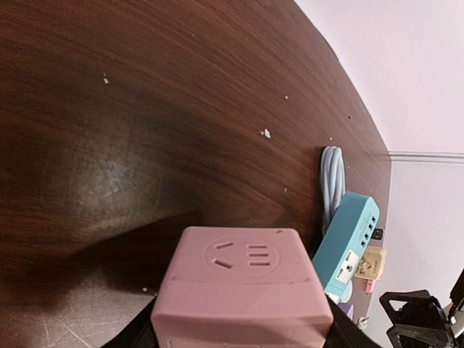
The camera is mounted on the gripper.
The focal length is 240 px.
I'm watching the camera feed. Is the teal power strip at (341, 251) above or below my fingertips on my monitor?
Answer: The teal power strip at (341, 251) appears above the fingertips in the photo.
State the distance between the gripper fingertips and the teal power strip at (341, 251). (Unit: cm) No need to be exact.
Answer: That's about 17 centimeters.
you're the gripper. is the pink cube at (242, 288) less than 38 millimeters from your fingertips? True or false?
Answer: true
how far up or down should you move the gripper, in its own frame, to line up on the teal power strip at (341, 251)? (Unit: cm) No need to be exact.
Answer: The gripper should go 7 centimeters down.
